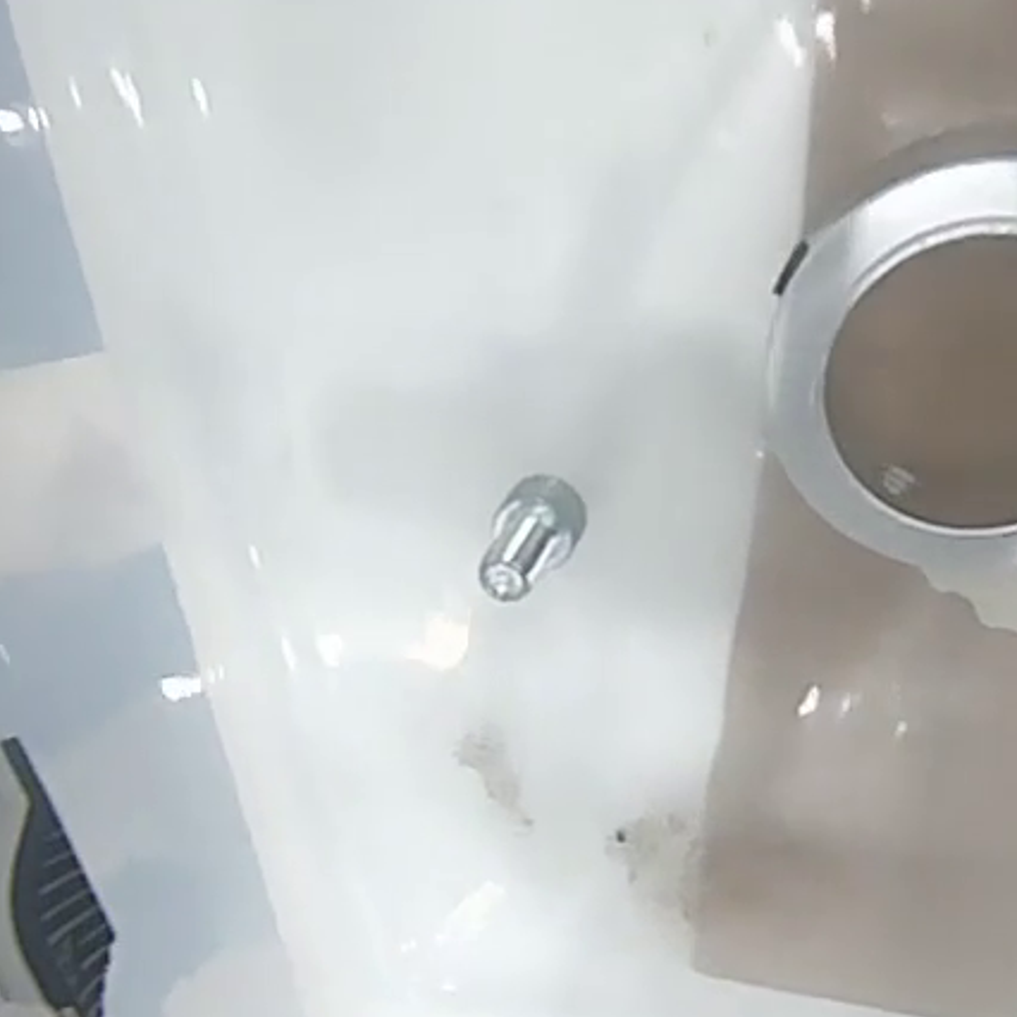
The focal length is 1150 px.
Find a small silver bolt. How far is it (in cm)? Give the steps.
Location: (531, 531)
Endpoints: (489, 598), (568, 481)
Apparent span = √((568 − 489)² + (598 − 481)²) = 141 px
Actual span ≈ 2.0 cm
Distance from the camera = focal length × actual span / apparent span = 1150 × 2.0 / 141 = 16.3 cm
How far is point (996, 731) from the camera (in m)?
0.178
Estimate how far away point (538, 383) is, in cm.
15.9
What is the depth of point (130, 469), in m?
0.179
